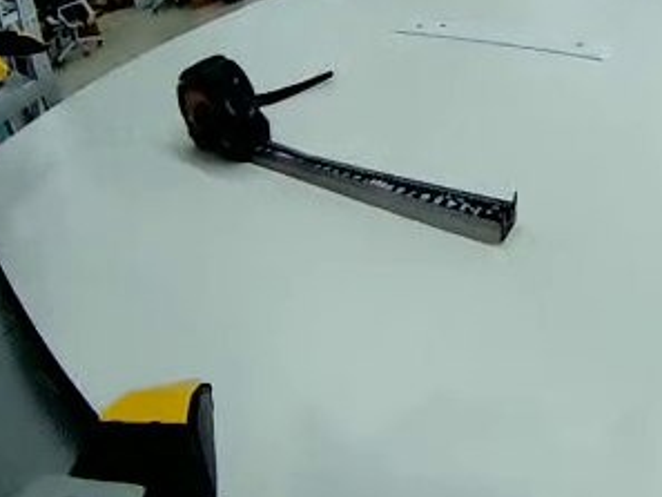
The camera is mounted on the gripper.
At what distance from the camera does the point at x=516, y=219 appear?
a) 0.691 m
b) 1.060 m
c) 0.451 m
d) 0.294 m
d
Give the depth of the point at x=533, y=63 relative to the camera.
a) 0.473 m
b) 0.250 m
a
How far is the point at x=333, y=39 from where the picture was taken?
a) 0.630 m
b) 0.428 m
a
How far back is the point at x=183, y=373 relative to the point at x=547, y=462, as seen by the camera?
a) 0.158 m
b) 0.316 m
c) 0.079 m
c
Which is farther out, the point at x=368, y=495 or the point at x=377, y=41?
a) the point at x=368, y=495
b) the point at x=377, y=41
b
Say how far the point at x=533, y=63 is from the point at x=516, y=219.
a) 0.283 m
b) 0.580 m
a
how far is the point at x=333, y=39 from the point at x=377, y=41 in real life
a) 0.075 m
b) 0.136 m
a
